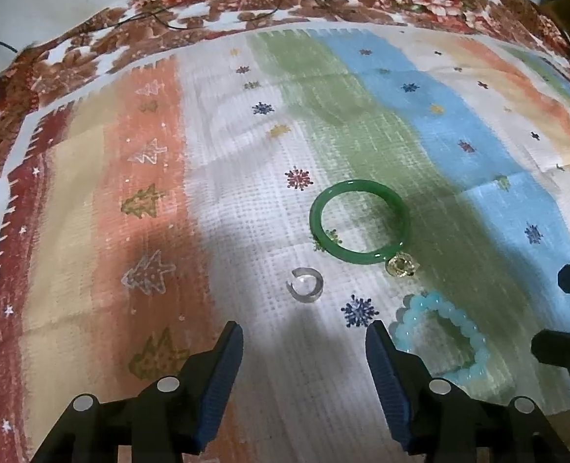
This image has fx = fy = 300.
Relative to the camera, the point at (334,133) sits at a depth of 28 centimeters.
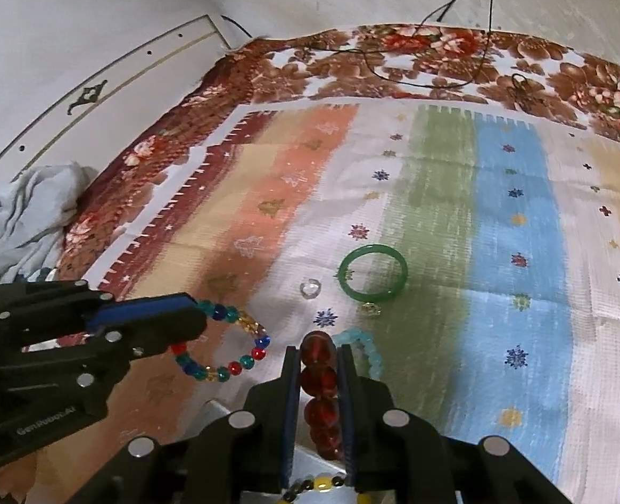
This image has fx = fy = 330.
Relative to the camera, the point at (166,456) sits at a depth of 7 centimeters.
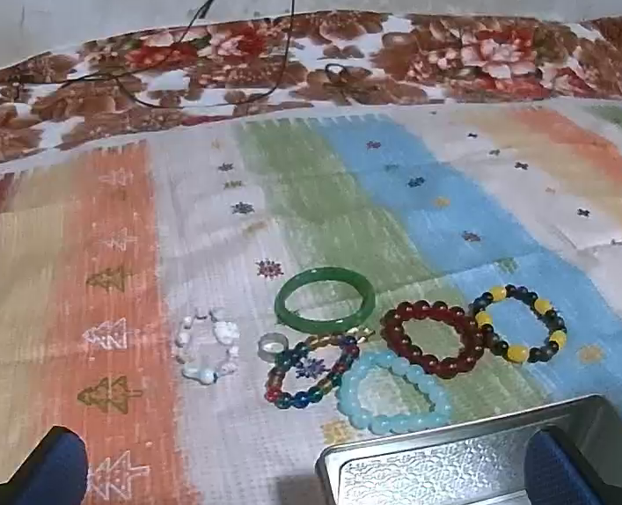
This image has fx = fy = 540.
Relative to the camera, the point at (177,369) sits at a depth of 35 centimeters.
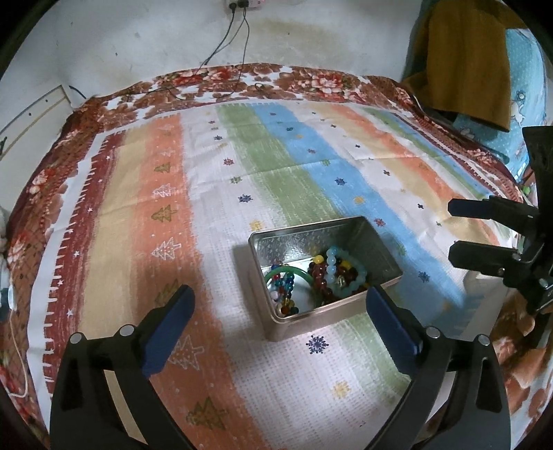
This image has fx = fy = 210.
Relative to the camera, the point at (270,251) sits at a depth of 24 centimeters.
